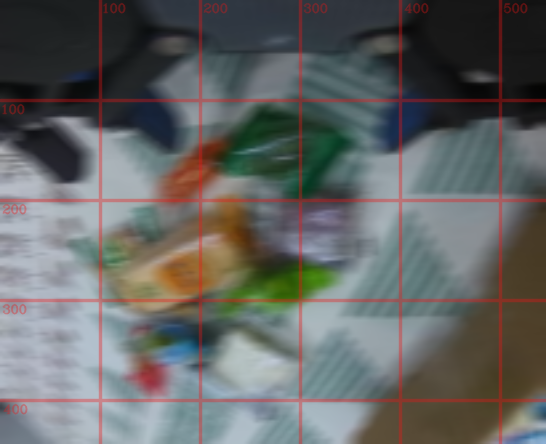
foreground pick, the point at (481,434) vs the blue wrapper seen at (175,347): the point at (481,434)
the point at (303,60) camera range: 6.9 inches
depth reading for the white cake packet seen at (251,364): 8.2 inches
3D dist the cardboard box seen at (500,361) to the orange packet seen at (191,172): 6.8 inches
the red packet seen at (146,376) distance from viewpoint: 10.2 inches
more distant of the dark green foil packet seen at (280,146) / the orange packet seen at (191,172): the orange packet
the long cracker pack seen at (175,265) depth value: 7.5 inches
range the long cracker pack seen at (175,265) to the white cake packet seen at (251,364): 3.1 inches
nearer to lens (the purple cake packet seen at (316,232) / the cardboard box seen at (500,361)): the cardboard box
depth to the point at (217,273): 7.6 inches
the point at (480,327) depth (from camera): 5.5 inches
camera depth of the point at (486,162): 6.2 inches
